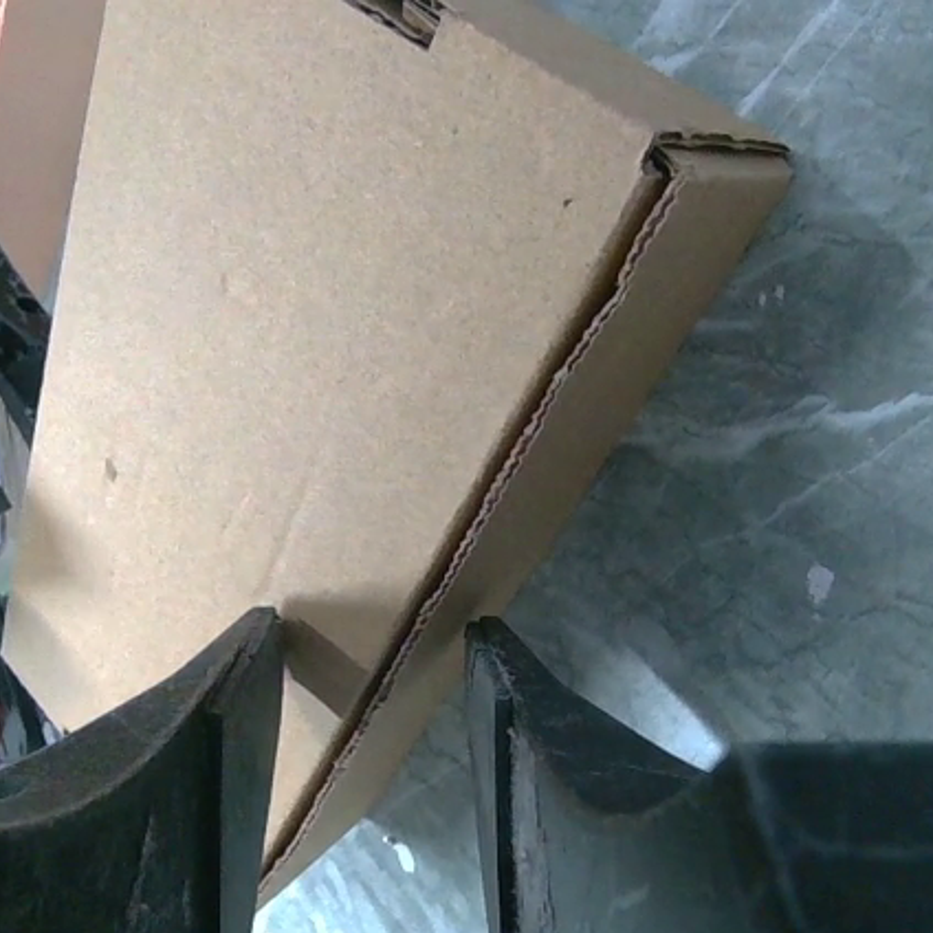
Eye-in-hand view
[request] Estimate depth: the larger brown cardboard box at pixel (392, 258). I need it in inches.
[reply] By my estimate, the larger brown cardboard box at pixel (392, 258) is 4.5 inches from the camera.
